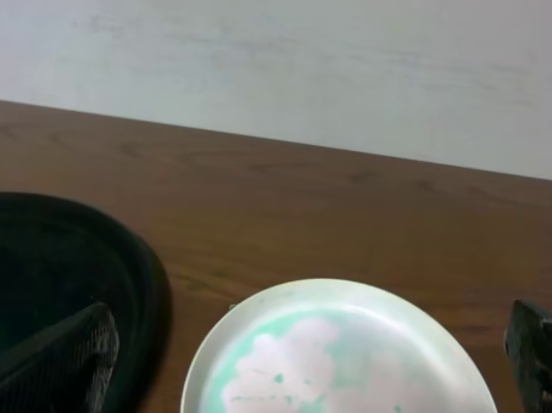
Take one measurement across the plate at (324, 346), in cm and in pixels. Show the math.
Real span ≈ 17.9 cm
Edges: (201, 345), (460, 345)
Span in pixels = 460 − 201 = 259 px
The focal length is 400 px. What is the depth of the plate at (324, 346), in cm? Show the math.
Distance from the camera = focal length × real span ÷ span in pixels = 400 × 17.9 ÷ 259 = 27.6 cm
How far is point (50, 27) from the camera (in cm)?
62.9
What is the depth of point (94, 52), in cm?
63.7
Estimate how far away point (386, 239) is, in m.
0.438
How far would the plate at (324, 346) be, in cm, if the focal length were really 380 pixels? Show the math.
Distance from the camera = focal length × real span ÷ span in pixels = 380 × 17.9 ÷ 259 = 26.3 cm
